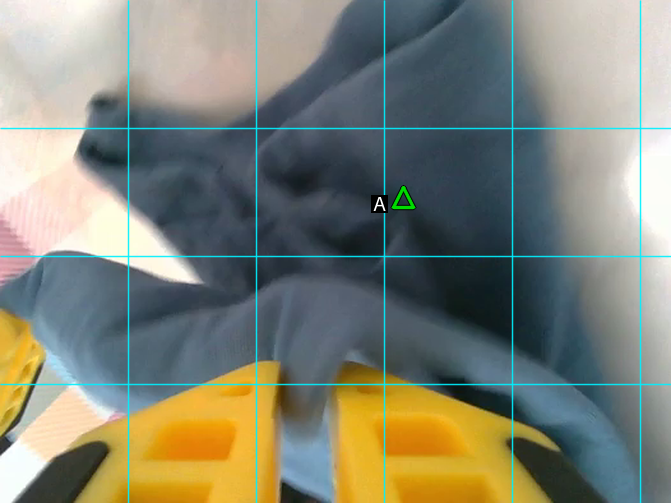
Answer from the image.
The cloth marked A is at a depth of 0.132 m.
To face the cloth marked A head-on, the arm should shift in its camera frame up.
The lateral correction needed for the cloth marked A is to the right.
